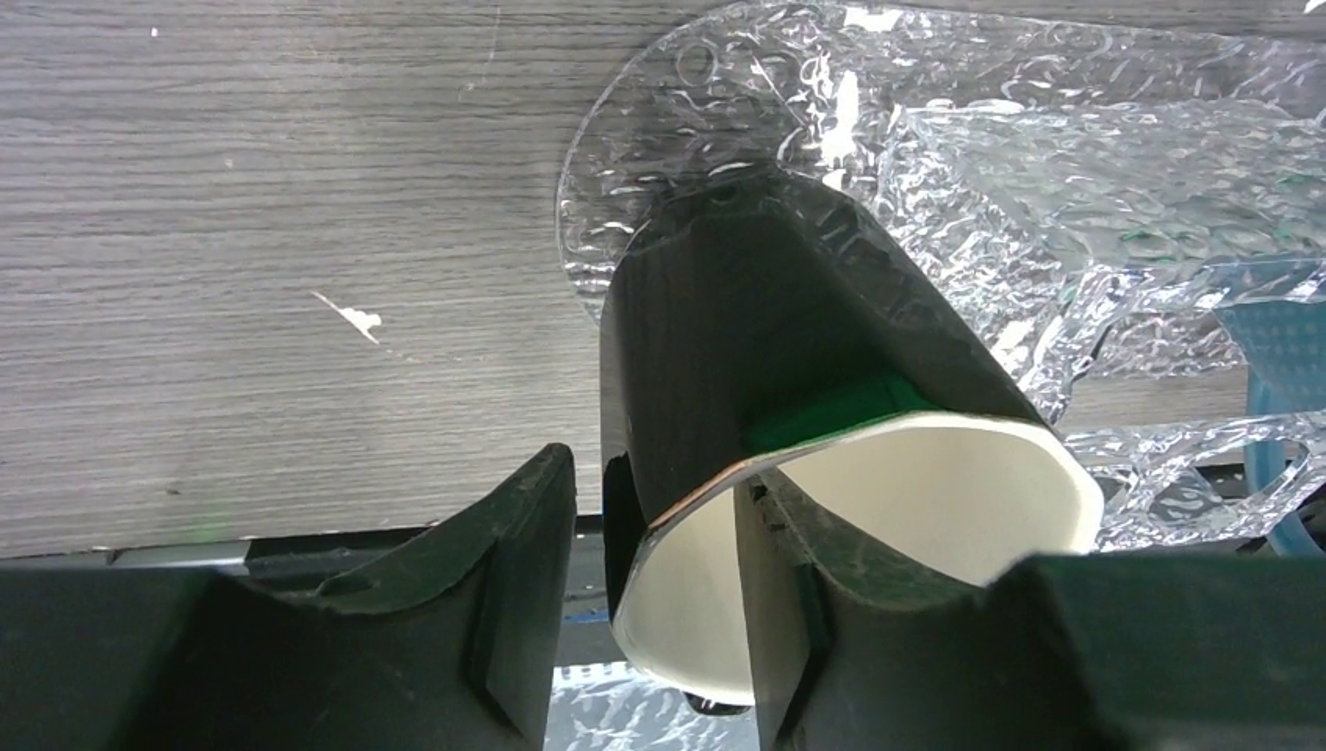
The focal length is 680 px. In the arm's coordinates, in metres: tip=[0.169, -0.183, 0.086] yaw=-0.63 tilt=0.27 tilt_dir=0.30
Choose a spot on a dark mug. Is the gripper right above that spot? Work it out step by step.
Dark mug: pixel (735, 346)
Spot straight below the gripper: (651, 460)
Offset right in the image ≈ 0.012 m
Offset up in the image ≈ 0.042 m
Image right, in the arm's axes = (cos(yaw), sin(yaw)) = (cos(-0.63), sin(-0.63)) = (0.808, -0.589)
Image up, in the arm's axes = (-sin(yaw), cos(yaw)) = (0.589, 0.808)
Move = offset right × image right + offset up × image up = 0.012 × (0.808, -0.589) + 0.042 × (0.589, 0.808) = (0.034, 0.027) m
New position = tip + move = (0.169, -0.183) + (0.034, 0.027) = (0.203, -0.156) m
Length of the move = √(0.034² + 0.027²) = 0.043 m
Lined up (within 0.02 m)? 0.043 ≥ 0.02, so no
